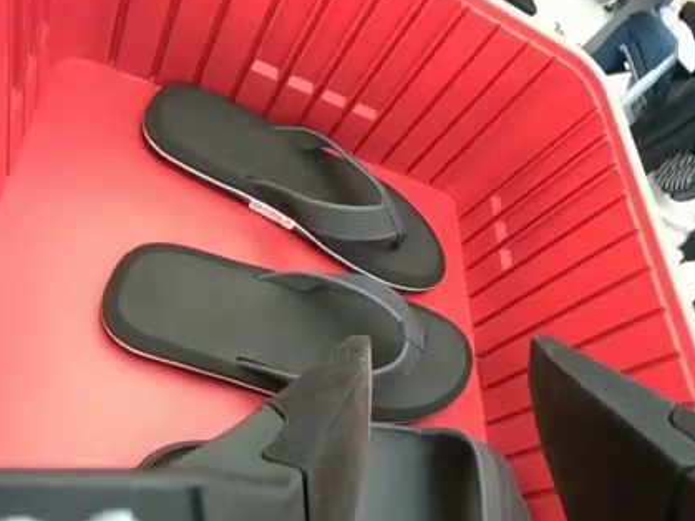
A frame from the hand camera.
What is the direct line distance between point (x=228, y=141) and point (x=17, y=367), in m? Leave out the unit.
0.226
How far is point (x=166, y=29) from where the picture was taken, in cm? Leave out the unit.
43.0
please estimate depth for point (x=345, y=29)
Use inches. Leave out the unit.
16.9
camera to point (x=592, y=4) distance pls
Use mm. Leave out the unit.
3436
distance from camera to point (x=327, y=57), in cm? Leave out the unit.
45.2
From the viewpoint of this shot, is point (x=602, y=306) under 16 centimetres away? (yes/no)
no
